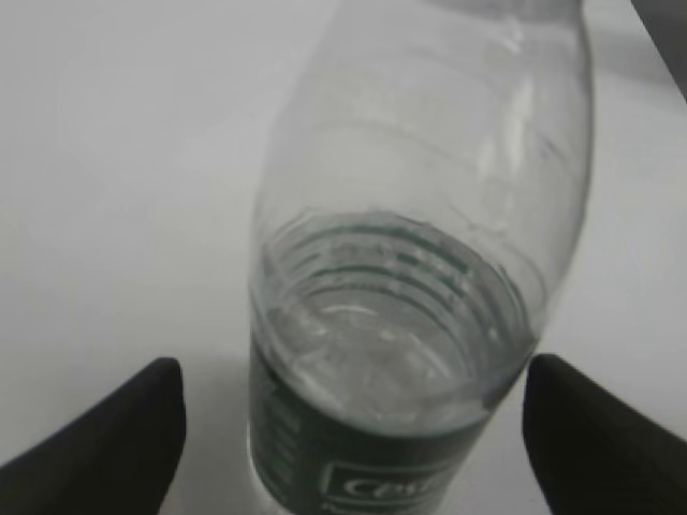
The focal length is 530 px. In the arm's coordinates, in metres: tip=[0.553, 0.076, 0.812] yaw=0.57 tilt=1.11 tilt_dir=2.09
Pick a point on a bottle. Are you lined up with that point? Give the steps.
Bottle: at (421, 201)
Spot straight below the gripper: (332, 480)
Gap right in the picture ≈ 0.043 m
Gap up in the picture ≈ 0.143 m
Picture right, in the arm's axes = (cos(yaw), sin(yaw)) = (cos(0.57), sin(0.57)) = (0.842, 0.540)
Picture up, in the arm's axes = (-sin(yaw), cos(yaw)) = (-0.540, 0.842)
Move = gap right × picture right + gap up × picture up = 0.043 × (0.842, 0.540) + 0.143 × (-0.540, 0.842) = (-0.041, 0.144) m
New position = tip + move = (0.553, 0.076) + (-0.041, 0.144) = (0.512, 0.220) m
Length of the move = √((-0.041)² + 0.144²) = 0.150 m
Lined up (within 0.02 m)? 0.150 ≥ 0.02, so no
